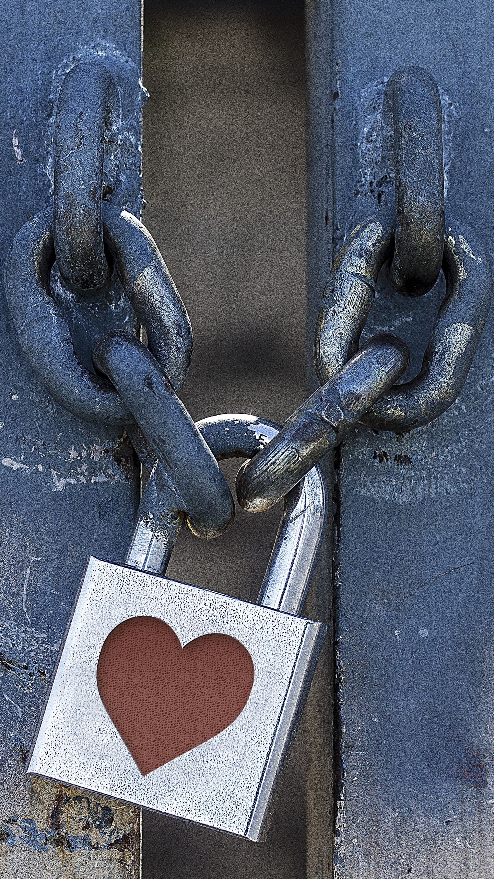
Prompt: What's the padlock near (188, 668)'s width?
(A) 3.2 centimeters
(B) 5.0 centimeters
(C) 8.0 centimeters
Response: (B) 5.0 centimeters

Prompt: wondering how long the welded metal loop near (416, 178) is
(A) 2.6 centimeters
(B) 4.9 centimeters
Response: (B) 4.9 centimeters

Prompt: How wide does the metal chain near (356, 302) measure?
(A) 6.3 centimeters
(B) 11.8 centimeters
(C) 3.4 centimeters
Response: (C) 3.4 centimeters

